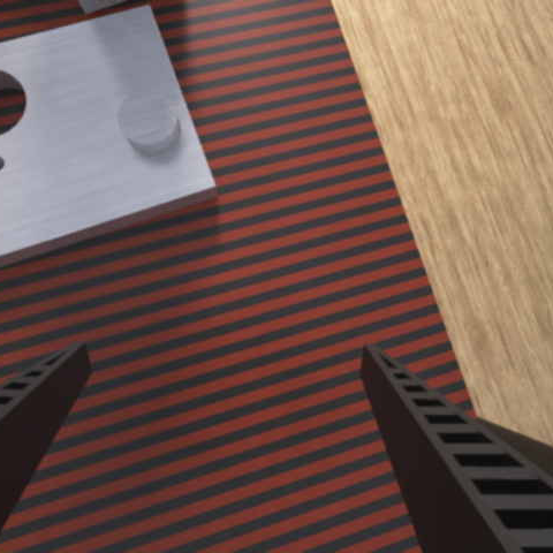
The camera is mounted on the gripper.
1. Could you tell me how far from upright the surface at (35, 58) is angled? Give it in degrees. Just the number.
90
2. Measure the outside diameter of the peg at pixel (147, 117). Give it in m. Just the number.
0.031
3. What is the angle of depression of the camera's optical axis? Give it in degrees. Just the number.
80
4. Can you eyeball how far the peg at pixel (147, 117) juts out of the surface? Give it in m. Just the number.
0.012
